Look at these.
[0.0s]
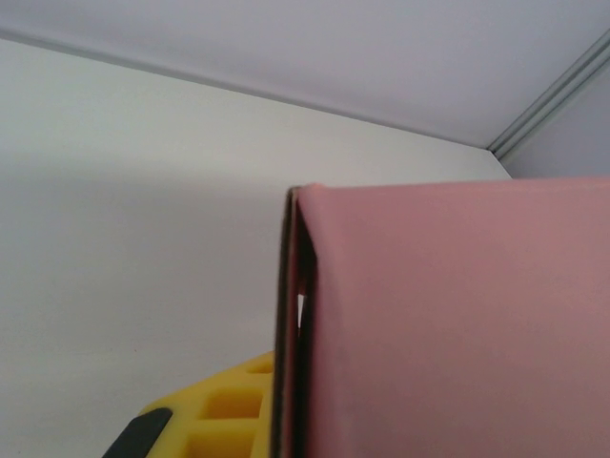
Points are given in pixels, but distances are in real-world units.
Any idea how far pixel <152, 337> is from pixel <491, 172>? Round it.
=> 25 in
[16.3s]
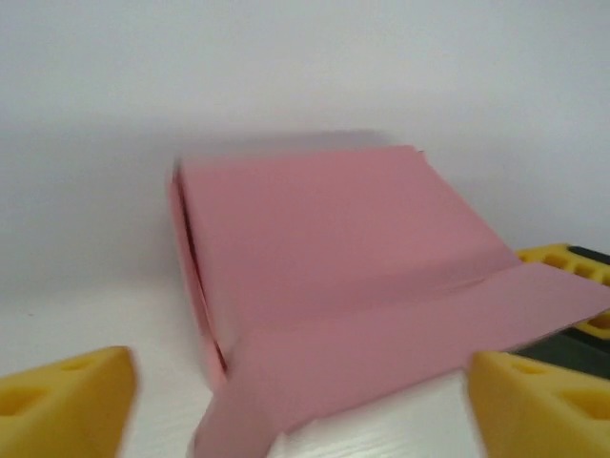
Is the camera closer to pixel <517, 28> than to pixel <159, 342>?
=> Nope
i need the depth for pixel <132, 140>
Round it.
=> 8 in
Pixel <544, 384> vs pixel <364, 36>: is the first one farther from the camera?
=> Nope
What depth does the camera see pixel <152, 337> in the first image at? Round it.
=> 10 in
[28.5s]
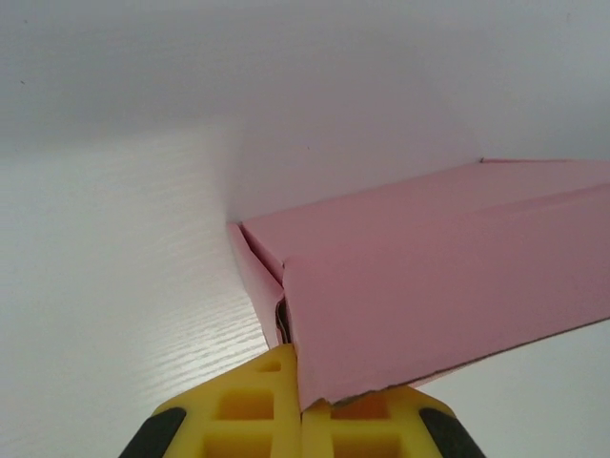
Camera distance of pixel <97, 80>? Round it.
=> 6 in
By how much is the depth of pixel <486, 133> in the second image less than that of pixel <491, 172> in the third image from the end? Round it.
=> 14 in
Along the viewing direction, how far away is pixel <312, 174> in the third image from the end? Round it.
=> 17 in
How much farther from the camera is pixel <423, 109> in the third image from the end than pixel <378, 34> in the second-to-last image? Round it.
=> 14 in
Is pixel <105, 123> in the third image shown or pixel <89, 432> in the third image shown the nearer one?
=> Pixel <105, 123> in the third image shown
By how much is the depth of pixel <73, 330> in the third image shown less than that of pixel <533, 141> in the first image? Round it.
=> 22 in
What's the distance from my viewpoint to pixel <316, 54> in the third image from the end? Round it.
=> 20 in
